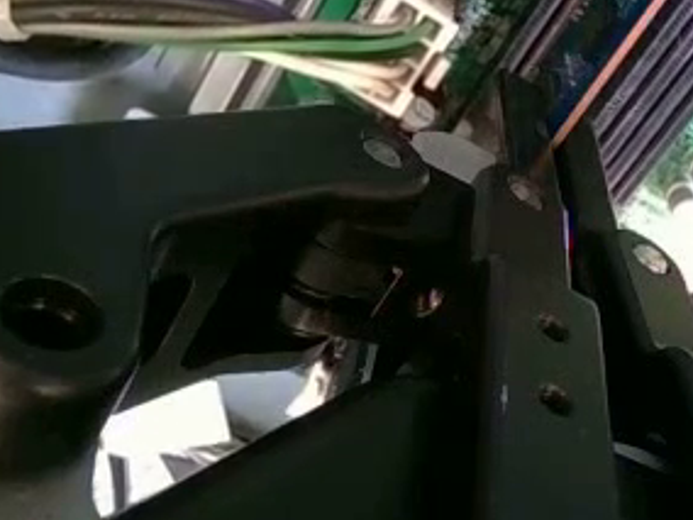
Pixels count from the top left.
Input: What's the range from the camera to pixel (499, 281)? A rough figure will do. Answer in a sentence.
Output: The distance from the camera to pixel (499, 281) is 0.10 m.
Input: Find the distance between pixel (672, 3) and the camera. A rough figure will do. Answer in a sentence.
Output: Measured from the camera, pixel (672, 3) is 0.16 m away.
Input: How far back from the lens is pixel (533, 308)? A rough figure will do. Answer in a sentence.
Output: Measured from the camera, pixel (533, 308) is 0.09 m away.
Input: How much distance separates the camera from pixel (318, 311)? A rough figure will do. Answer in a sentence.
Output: In camera coordinates, pixel (318, 311) has a depth of 0.11 m.
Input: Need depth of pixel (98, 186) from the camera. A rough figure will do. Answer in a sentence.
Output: Pixel (98, 186) is at a depth of 0.09 m.
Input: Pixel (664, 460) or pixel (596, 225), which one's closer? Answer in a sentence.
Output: Checking pixel (596, 225) against pixel (664, 460), the one with less depth is pixel (664, 460).
